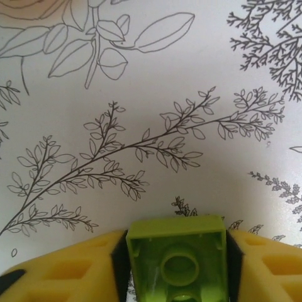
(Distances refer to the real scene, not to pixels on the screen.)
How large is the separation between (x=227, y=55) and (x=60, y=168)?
6.9 cm

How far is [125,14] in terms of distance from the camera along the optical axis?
3.02 inches

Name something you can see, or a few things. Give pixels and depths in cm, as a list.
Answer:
- lime brick (177, 252): 8.2 cm
- floral table (158, 81): 8.0 cm

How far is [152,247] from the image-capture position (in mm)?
87

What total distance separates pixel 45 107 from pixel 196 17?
0.189 ft

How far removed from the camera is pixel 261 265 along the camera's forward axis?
62 mm

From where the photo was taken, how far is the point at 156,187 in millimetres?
89

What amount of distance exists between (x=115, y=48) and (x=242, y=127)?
4.9cm

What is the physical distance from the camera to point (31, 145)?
9.0 cm

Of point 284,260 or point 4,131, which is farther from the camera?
point 4,131

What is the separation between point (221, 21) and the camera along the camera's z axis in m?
0.074

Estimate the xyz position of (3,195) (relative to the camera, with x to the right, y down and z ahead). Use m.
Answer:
(-0.055, 0.017, 0.096)

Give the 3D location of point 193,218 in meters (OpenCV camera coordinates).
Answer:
(0.015, 0.025, 0.088)

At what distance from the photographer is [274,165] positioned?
0.271 feet

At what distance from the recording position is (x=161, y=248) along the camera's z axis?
87 millimetres

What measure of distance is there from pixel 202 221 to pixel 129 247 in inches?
1.03
